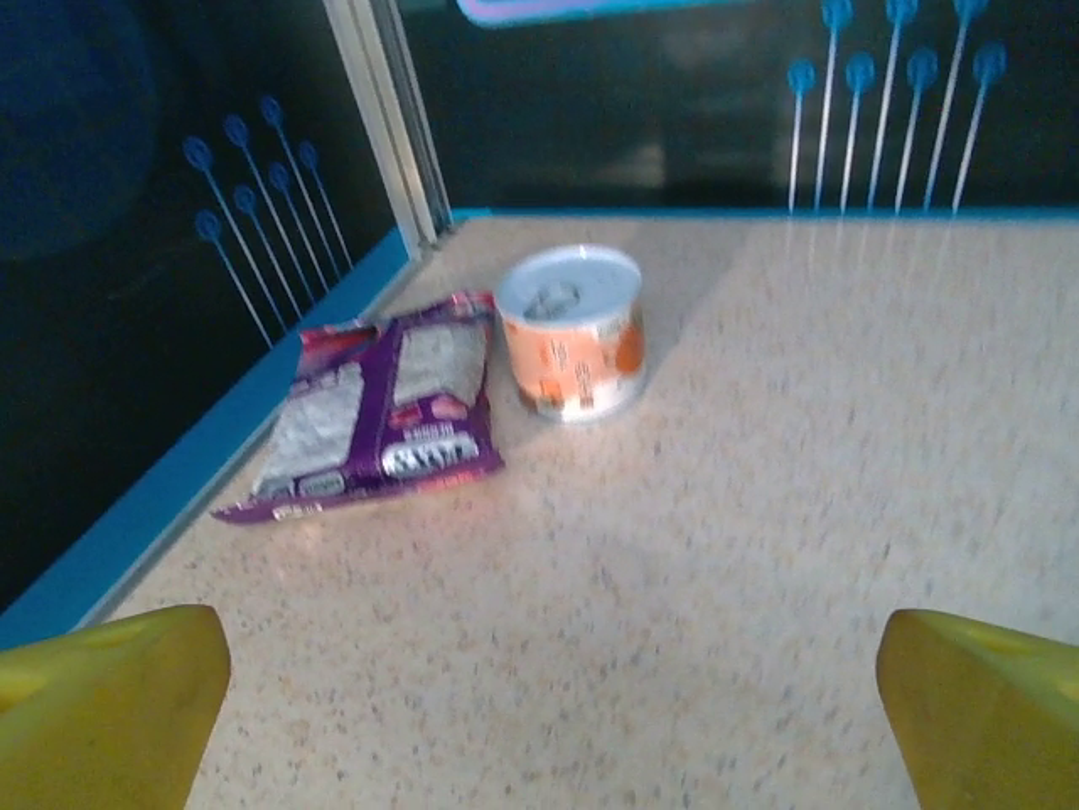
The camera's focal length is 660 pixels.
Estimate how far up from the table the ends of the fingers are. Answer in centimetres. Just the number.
14.8
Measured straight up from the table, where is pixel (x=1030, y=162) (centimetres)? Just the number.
2.2
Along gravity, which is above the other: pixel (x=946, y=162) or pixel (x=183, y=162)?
pixel (x=183, y=162)
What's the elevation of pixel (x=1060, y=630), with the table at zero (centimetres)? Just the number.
0.0
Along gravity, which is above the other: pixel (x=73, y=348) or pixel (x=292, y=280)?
pixel (x=73, y=348)
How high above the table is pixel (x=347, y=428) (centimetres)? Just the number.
2.9
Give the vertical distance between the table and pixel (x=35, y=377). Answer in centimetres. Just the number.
7.4
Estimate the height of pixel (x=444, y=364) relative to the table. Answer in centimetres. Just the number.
3.5
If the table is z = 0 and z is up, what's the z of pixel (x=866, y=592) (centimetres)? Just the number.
0.0
